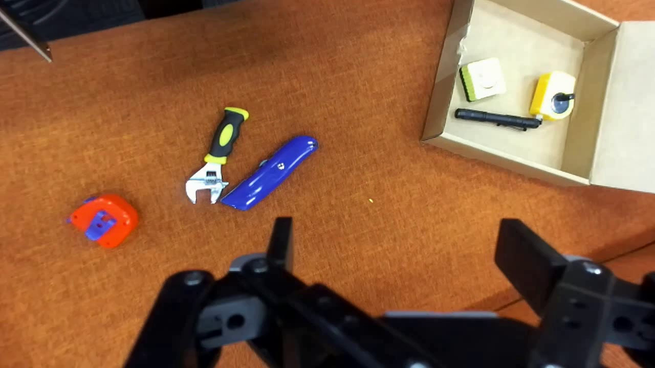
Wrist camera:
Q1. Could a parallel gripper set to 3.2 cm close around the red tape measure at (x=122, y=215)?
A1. no

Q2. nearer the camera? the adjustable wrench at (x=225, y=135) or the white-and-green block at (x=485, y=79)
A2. Pretty sure it's the adjustable wrench.

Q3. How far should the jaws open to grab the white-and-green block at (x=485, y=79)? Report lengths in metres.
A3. My estimate is 0.057 m.

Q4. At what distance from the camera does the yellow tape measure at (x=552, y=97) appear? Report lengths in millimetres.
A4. It's 541 mm away.

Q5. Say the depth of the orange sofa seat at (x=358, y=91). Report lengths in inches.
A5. It's 20.0 in away.

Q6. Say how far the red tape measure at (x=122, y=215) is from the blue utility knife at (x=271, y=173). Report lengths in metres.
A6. approx 0.168 m

